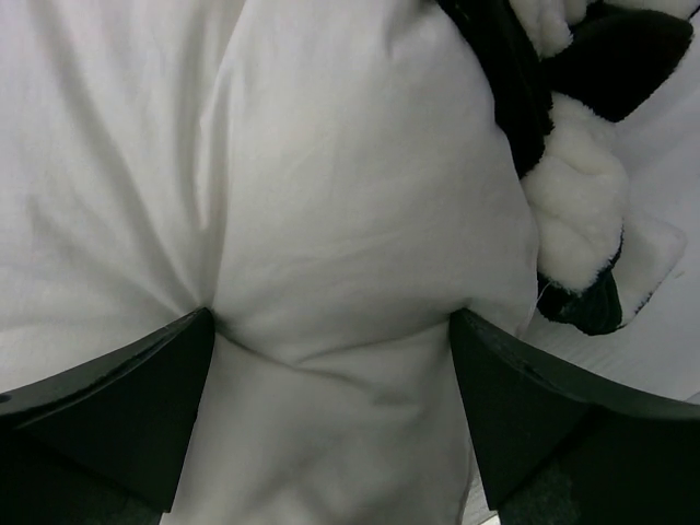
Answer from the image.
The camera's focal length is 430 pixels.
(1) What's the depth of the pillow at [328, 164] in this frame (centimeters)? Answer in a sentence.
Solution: The depth is 12.0 centimeters.
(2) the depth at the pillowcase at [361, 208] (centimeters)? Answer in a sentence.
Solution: The depth is 12.3 centimeters.
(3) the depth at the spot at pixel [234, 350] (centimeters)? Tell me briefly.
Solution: Around 14.6 centimeters.
